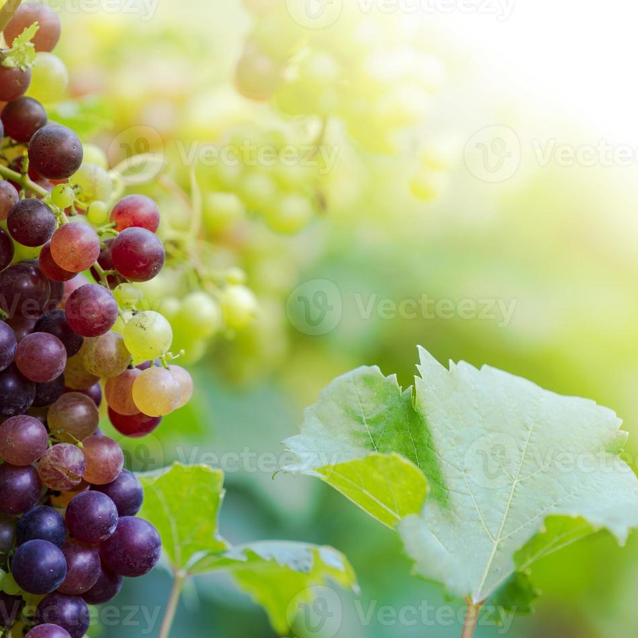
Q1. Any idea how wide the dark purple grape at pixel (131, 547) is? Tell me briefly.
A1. Probably around 0.6 in.

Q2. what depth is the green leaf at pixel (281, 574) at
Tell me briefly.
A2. 14.9 in or so.

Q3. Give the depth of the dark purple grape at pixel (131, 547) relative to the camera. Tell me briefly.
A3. About 11.7 in.

